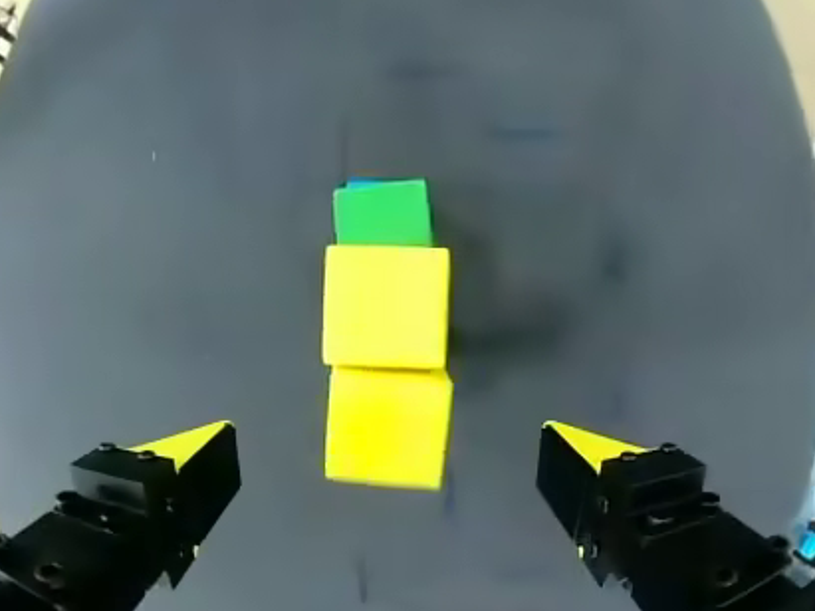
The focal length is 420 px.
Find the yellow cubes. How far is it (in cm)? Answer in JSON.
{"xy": [385, 364], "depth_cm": 10.3}
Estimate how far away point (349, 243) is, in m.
0.134
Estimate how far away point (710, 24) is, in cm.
19.3
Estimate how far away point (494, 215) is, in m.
0.192
